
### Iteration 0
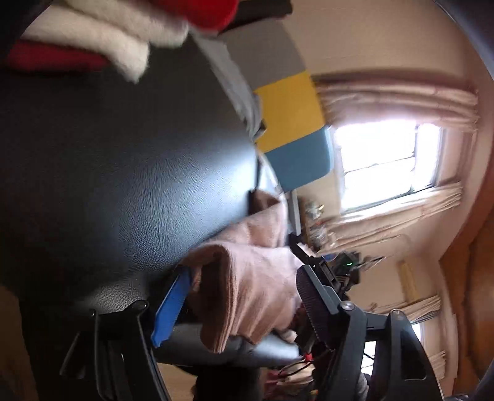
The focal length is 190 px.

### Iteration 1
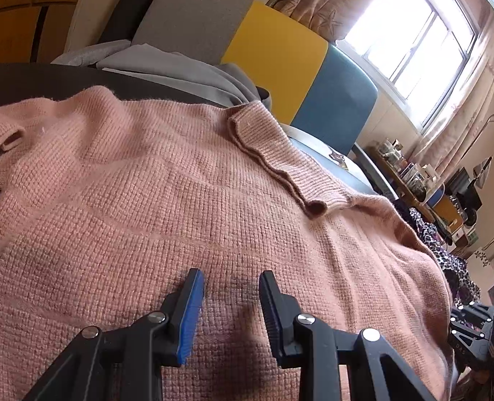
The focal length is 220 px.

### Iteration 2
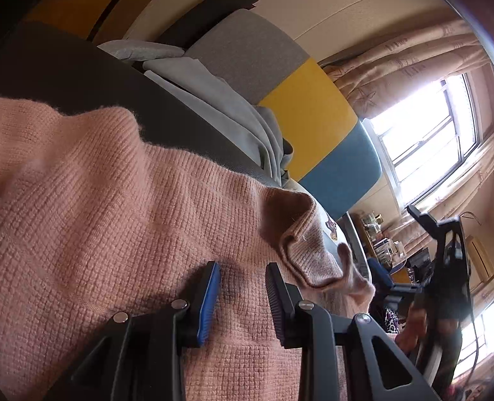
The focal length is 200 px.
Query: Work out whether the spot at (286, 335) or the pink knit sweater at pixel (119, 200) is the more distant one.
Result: The pink knit sweater at pixel (119, 200) lies farther out.
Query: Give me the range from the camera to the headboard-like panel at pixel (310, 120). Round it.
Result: 74 cm.
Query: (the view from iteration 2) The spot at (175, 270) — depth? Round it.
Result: Close to 10 cm.
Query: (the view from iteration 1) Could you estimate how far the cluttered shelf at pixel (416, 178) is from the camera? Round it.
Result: Its depth is about 108 cm.
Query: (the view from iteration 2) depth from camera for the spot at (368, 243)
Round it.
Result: 113 cm, roughly.
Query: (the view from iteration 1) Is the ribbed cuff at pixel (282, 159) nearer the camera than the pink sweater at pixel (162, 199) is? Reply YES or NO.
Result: NO.
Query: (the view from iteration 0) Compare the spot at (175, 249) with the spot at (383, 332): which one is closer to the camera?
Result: The spot at (383, 332) is nearer.
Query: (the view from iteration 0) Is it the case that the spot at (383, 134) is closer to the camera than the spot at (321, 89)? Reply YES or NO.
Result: NO.
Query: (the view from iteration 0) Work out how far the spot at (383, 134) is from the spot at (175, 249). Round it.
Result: About 177 cm.
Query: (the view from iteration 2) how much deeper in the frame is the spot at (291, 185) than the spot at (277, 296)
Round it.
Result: The gap is 66 cm.
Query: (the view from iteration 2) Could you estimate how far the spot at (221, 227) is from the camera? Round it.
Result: 15 cm from the camera.
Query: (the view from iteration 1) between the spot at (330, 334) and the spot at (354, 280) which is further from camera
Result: The spot at (354, 280).
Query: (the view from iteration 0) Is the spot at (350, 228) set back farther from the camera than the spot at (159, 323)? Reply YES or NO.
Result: YES.
